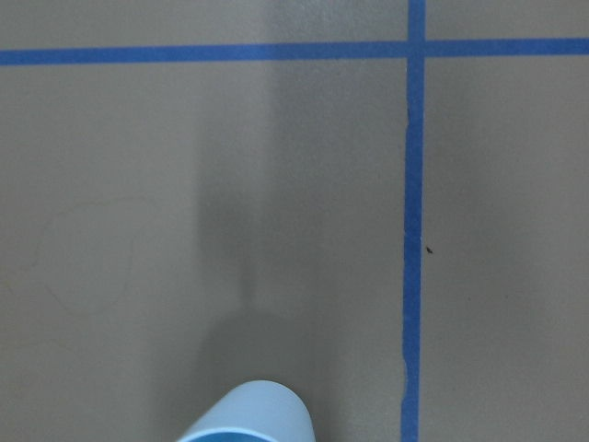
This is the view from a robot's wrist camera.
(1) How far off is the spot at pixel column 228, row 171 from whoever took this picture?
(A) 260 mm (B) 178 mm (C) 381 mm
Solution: (A)
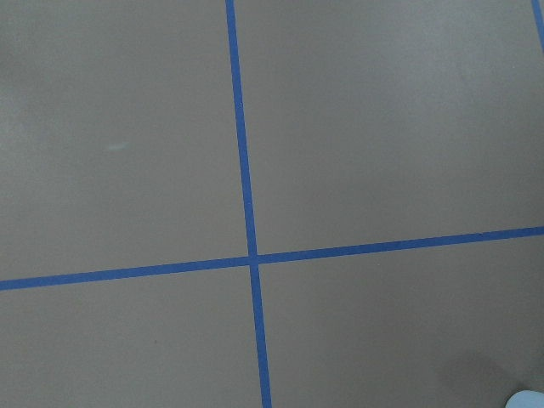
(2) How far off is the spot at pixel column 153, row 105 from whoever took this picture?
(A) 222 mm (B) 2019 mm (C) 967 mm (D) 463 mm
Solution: (D)
